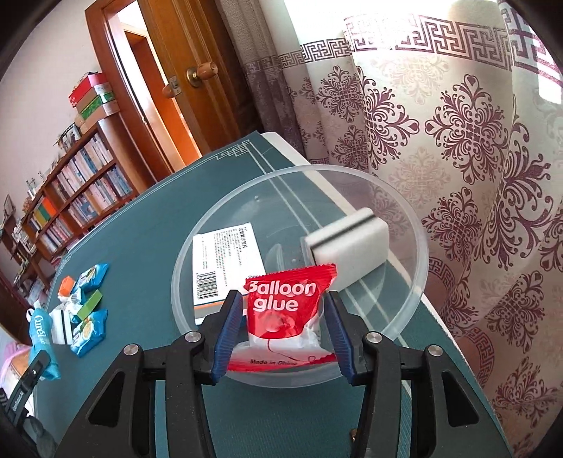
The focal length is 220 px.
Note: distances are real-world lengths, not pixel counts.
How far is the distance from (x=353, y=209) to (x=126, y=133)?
1442 mm

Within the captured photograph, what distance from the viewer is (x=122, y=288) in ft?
0.833

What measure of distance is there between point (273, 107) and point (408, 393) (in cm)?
87.9

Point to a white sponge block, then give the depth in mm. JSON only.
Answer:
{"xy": [348, 247], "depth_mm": 140}

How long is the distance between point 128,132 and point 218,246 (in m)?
1.388

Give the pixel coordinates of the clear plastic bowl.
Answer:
[415,285]

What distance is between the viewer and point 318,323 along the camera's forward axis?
0.349ft

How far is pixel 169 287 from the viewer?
0.229 m

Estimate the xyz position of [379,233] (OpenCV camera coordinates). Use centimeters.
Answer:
(7.0, -0.4, 14.5)

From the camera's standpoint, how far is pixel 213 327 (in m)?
0.086

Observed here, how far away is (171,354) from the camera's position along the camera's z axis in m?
0.065

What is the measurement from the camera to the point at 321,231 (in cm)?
15.1

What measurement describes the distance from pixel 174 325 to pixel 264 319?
14.0 centimetres

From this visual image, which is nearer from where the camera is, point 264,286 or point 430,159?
point 264,286

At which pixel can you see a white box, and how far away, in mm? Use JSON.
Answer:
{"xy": [228, 261], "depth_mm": 188}

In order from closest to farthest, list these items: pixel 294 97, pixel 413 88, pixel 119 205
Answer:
pixel 413 88
pixel 294 97
pixel 119 205

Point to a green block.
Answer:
(89, 305)

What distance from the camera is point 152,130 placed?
1.073m

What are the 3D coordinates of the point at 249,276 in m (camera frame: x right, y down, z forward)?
(-0.027, 0.031, 0.175)

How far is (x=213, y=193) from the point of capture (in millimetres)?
344

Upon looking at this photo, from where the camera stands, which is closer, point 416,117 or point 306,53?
point 416,117
